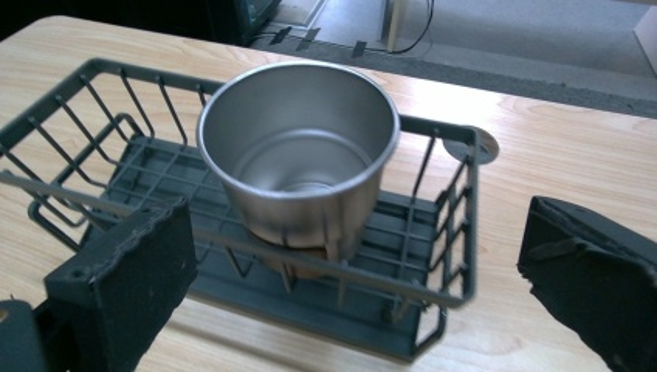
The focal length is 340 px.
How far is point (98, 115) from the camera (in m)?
0.333
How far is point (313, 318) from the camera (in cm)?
19.9
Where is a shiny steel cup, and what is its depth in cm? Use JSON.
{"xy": [299, 158], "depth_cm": 18.4}
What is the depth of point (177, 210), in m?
0.078
